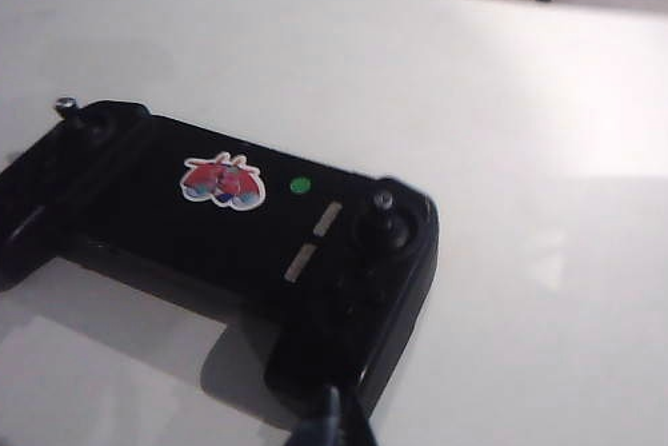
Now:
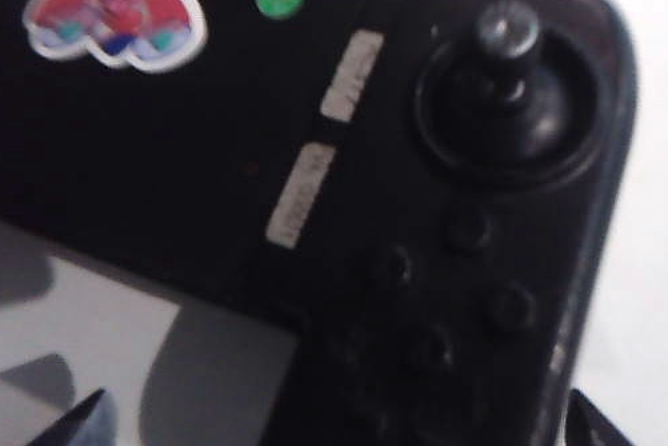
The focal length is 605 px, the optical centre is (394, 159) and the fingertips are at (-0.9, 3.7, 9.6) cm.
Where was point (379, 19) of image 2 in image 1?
[341, 197]
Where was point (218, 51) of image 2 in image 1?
[270, 204]
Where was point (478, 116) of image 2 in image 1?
[374, 232]
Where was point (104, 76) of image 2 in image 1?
[217, 210]
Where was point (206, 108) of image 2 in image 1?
[262, 227]
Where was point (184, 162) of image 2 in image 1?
[251, 246]
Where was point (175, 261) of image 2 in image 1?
[244, 283]
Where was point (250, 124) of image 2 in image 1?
[281, 234]
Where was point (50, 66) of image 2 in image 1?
[191, 204]
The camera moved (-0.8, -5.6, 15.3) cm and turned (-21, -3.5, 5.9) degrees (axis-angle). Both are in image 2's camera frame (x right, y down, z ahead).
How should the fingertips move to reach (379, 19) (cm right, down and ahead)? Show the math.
Match in image 1: (341, 197)
Lens distortion: small
Without the rotation = (341, 197) rotated by (21, 3.5, -5.9) degrees = (369, -26)
Disparity in y = -26 − 19 = -45 px
Pixels from centre = -26 − 159 = -185 px
Depth = (focal length × move down − pixels from centre × move ahead) / disparity = (605 × (-5.6) − (-185) × 15.3) / (-45) = (-3388 − (-2830.5)) / (-45) = -557.5 / (-45) = 12.4 cm
Right of the camera = (x − centre x) × depth / focal length = (379 − 394) × 12.4 / 605 = -0.3 cm
Down from the camera = (y − centre y) × depth / focal length = (19 − 159) × 12.4 / 605 = -2.9 cm
Offset = (right, down, depth) − fingertips = (-0.3, -2.9, 12.4) − (-0.9, 3.7, 9.6) = (0.6, -6.6, 2.8) cm
Is that point where the fingertips would close? no
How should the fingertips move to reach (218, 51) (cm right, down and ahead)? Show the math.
Match in image 1: (270, 204)
Lens distortion: small
Without the rotation = (270, 204) rotated by (21, 3.5, -5.9) degrees = (298, -11)
Disparity in x = 298 − 218 = 80 px
Pixels from centre = 298 − 394 = -96 px
Depth = (focal length × move right − pixels from centre × move ahead) / disparity = (605 × (-0.8) − (-96) × 15.3) / 80 = (-484 − (-1468.8)) / 80 = 984.8 / 80 = 12.3 cm
Right of the camera = (x − centre x) × depth / focal length = (218 − 394) × 12.3 / 605 = -3.6 cm
Down from the camera = (y − centre y) × depth / focal length = (51 − 159) × 12.3 / 605 = -2.2 cm
Offset = (right, down, depth) − fingertips = (-3.6, -2.2, 12.3) − (-0.9, 3.7, 9.6) = (-2.7, -5.9, 2.7) cm
Is that point where the fingertips would close? no
